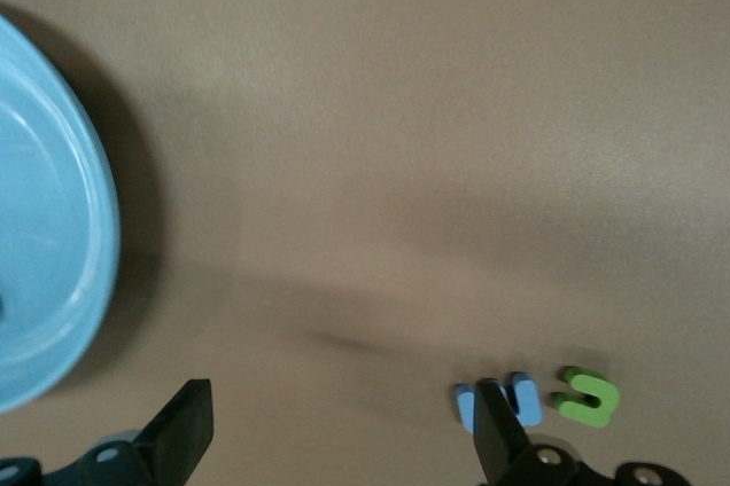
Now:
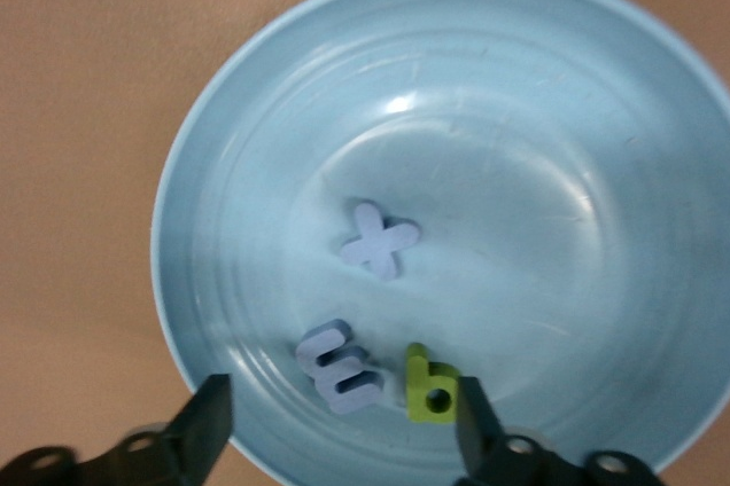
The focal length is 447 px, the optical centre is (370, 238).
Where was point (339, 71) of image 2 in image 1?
out of view
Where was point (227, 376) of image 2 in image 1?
on the gripper
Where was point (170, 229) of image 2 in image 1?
out of view
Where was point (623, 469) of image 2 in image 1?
on the gripper
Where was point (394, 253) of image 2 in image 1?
out of view
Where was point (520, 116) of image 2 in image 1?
out of view
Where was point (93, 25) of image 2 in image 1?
out of view
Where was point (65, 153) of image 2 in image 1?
out of view
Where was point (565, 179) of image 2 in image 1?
[9, 116]
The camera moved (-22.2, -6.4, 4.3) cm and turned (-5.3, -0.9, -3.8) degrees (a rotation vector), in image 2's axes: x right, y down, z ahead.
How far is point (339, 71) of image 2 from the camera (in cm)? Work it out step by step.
In image 1: out of view, so can't triangulate
Depth by eye ≈ 14.6 cm
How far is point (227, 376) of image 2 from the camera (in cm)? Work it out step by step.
In image 1: it moves with the camera, so can't triangulate
Depth by eye ≈ 15.0 cm
